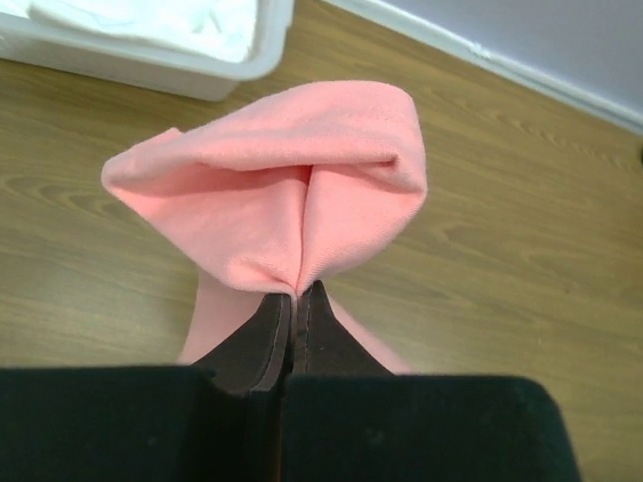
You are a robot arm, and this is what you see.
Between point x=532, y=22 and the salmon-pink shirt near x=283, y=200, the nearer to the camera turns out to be the salmon-pink shirt near x=283, y=200.
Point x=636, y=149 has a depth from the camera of 61.3 cm.
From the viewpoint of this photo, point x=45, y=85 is 39.7 cm away.
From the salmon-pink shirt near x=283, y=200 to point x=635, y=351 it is 55.2 cm.
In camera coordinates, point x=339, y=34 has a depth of 51.1 cm.
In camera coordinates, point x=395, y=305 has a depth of 44.2 cm.
